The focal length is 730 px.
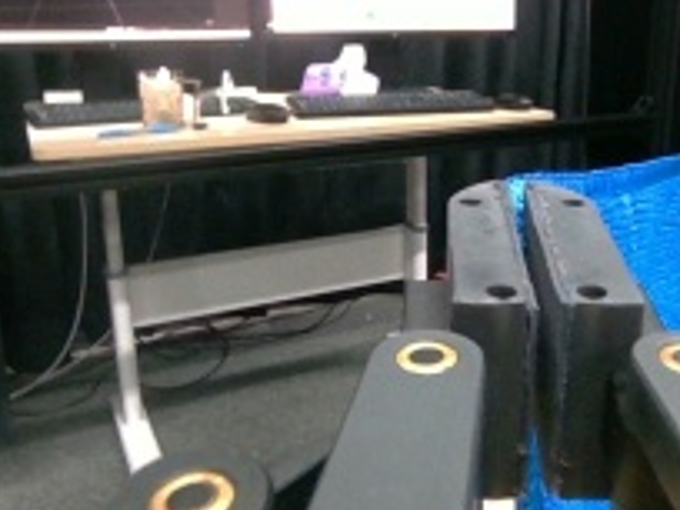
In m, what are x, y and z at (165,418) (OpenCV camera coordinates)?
(-0.404, 0.382, 1.814)

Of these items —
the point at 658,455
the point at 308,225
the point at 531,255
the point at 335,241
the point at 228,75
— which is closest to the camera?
the point at 658,455

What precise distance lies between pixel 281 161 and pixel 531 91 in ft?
5.081

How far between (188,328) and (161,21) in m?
0.988

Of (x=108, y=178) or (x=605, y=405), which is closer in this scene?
(x=605, y=405)

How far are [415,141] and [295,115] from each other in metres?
0.301

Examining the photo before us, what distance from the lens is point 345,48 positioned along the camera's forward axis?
1.780 metres

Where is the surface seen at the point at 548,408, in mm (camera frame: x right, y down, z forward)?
(24, 18, 82)

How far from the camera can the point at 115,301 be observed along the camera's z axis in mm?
1643

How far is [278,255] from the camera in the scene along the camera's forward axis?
71.73 inches

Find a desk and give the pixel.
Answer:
(288, 128)

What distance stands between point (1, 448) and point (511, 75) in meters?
1.768

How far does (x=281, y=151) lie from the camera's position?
1.155 m

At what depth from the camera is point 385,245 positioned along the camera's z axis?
6.364 ft

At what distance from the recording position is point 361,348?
6.896 ft

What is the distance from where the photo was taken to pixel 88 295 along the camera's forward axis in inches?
78.64

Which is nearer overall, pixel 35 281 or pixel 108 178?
pixel 108 178

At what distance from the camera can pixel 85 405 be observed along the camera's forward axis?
6.218 ft
